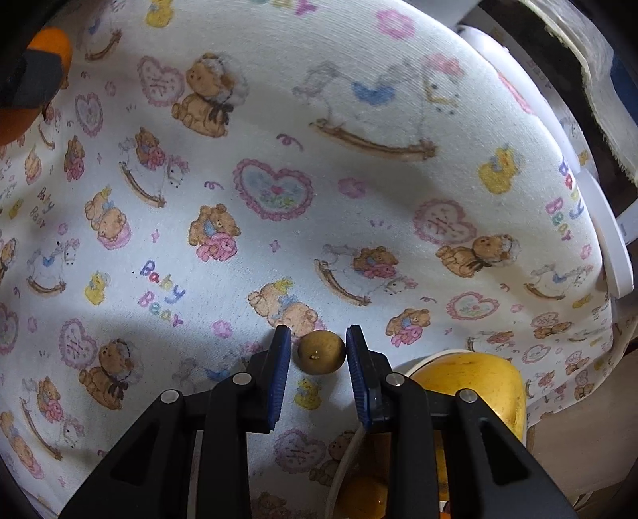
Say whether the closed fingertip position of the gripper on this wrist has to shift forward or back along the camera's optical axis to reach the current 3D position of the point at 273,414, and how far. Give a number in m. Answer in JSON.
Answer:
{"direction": "back", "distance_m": 0.059}

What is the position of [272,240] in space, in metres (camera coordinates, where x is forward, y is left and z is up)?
(0.122, 0.023, 0.015)

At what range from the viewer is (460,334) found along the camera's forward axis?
154mm

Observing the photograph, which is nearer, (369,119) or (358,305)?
(369,119)

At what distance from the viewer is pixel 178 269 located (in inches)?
4.67

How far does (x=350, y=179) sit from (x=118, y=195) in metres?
0.137

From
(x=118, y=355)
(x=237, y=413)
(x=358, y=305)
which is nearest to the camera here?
(x=237, y=413)

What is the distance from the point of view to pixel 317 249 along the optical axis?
12.1 centimetres

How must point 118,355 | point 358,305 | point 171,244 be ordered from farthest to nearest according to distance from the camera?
point 358,305, point 171,244, point 118,355

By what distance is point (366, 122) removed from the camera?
0.064 metres

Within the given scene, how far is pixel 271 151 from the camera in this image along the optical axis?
8.3 cm

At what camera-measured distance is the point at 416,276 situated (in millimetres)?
119

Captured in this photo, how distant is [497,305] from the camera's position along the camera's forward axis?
12.1 cm

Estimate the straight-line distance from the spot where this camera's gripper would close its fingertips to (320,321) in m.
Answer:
0.013

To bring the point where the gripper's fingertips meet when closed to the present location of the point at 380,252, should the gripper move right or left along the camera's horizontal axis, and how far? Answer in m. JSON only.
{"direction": "right", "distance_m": 0.027}

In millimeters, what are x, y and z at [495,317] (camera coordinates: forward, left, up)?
(131, -118, -32)

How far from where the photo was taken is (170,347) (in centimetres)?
10.1

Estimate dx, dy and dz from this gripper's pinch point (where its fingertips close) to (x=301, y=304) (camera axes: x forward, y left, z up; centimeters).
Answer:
(0.9, 1.1, 1.7)

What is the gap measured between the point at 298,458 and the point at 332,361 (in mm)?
59

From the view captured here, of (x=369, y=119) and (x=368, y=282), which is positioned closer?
(x=369, y=119)

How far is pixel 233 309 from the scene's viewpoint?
12.4cm

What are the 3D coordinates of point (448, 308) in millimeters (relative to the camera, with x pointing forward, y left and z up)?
(134, -80, -24)

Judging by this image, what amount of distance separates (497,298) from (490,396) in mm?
64

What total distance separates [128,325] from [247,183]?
9.4 cm

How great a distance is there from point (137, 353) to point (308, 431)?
98mm

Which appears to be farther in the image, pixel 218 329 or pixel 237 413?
pixel 218 329
